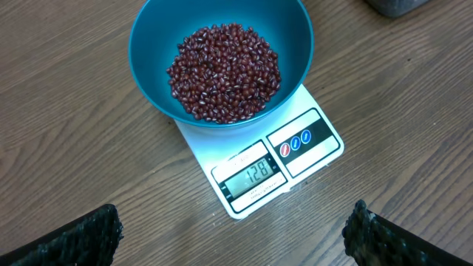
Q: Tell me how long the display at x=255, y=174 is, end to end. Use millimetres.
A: 52 millimetres
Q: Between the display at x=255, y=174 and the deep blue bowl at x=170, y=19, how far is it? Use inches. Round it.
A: 8 inches
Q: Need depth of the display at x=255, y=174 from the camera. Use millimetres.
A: 265 millimetres
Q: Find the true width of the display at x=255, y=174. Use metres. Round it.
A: 0.02 metres
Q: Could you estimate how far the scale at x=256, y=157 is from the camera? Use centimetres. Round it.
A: 27 centimetres
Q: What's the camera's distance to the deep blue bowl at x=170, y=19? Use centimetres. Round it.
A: 26 centimetres
